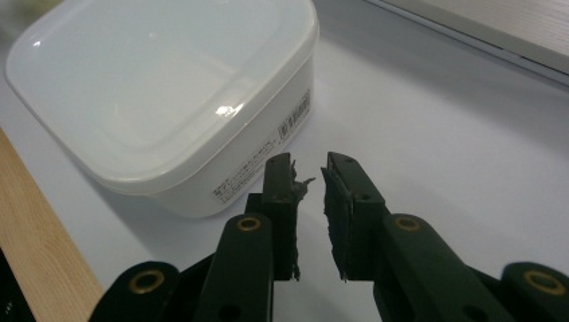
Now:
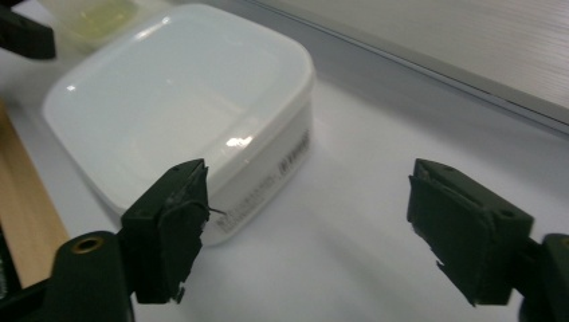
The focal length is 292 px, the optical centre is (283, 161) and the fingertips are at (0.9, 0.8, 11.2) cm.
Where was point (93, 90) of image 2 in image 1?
[62, 46]
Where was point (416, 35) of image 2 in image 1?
out of view
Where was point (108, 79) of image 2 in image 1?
[80, 31]
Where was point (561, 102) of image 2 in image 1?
out of view
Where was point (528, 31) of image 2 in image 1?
out of view
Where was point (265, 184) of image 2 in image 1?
[264, 149]
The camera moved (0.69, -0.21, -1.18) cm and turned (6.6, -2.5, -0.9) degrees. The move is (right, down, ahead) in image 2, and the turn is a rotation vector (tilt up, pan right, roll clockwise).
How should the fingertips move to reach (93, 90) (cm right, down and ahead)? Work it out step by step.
Same point in image 1: (62, 46)
Lens distortion: small
Corrected for the turn = (62, 46) rotated by (-6.6, 2.5, 0.9) degrees = (90, 83)
Disparity in y = 83 − 90 = -7 px, too small to triangulate
Depth by eye ≈ 16.1 cm
Right of the camera ≈ -10.6 cm
Down from the camera ≈ -4.0 cm
Offset = (right, down, depth) − fingertips = (-10.6, -4.0, 16.1) − (0.9, 0.8, 11.2) = (-11.5, -4.8, 4.9) cm
Between the fingers? no
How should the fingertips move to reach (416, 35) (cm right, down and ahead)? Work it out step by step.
Same point in image 1: out of view, so can't triangulate
Depth by eye ≈ 20.6 cm
Right of the camera ≈ 9.5 cm
Down from the camera ≈ -9.0 cm
Offset = (right, down, depth) − fingertips = (9.5, -9.0, 20.6) − (0.9, 0.8, 11.2) = (8.6, -9.8, 9.4) cm
Between the fingers? no
